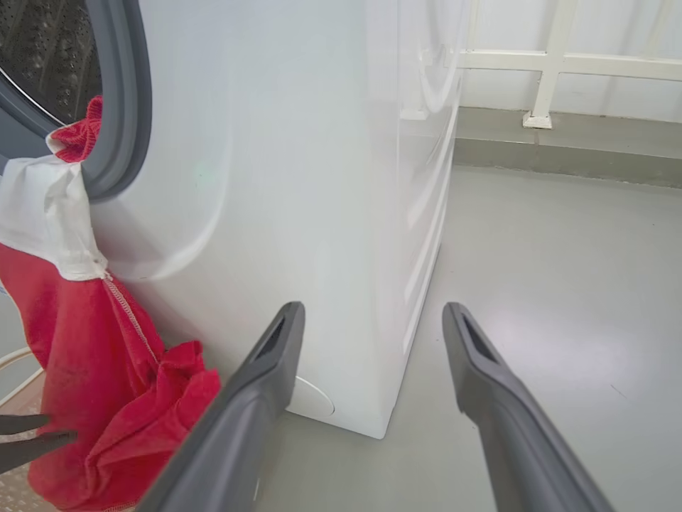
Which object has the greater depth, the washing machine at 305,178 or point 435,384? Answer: point 435,384
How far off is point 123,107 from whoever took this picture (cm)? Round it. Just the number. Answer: 21
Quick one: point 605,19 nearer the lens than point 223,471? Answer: No
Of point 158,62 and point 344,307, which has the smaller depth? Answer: point 158,62
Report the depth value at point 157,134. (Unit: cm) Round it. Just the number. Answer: 22
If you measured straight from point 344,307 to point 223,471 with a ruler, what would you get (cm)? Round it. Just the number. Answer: 18
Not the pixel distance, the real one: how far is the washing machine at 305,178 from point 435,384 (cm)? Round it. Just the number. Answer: 37
